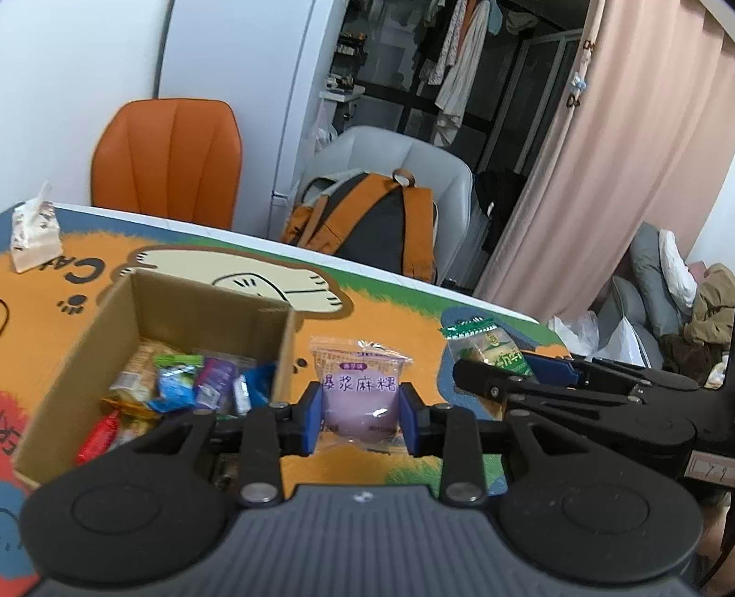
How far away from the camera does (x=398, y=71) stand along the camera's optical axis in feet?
8.731

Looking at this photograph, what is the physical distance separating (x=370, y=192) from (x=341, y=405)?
0.745 m

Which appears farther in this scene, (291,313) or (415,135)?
(415,135)

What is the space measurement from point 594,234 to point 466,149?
1.799m

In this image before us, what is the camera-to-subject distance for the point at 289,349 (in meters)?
0.249

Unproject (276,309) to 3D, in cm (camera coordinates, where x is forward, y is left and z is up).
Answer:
(27.8, 7.3, -0.9)

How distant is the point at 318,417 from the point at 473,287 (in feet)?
6.414

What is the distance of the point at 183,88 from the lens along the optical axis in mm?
854

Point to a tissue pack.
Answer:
(32, 233)

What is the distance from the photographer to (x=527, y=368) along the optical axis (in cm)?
20.8

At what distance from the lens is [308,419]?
11.1 centimetres

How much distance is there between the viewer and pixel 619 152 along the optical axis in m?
1.276

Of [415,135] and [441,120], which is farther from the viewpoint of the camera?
[415,135]

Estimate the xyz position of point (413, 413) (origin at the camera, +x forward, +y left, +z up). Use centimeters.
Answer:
(11.5, -1.6, -3.9)

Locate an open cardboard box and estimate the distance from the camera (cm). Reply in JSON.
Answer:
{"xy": [121, 322], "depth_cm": 24.5}

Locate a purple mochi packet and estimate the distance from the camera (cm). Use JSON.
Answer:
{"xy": [359, 393], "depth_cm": 14.7}

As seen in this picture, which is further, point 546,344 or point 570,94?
point 570,94

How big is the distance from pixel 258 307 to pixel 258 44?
3.135ft

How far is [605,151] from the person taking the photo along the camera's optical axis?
128.1 centimetres

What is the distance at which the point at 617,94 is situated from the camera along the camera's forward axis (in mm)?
1108
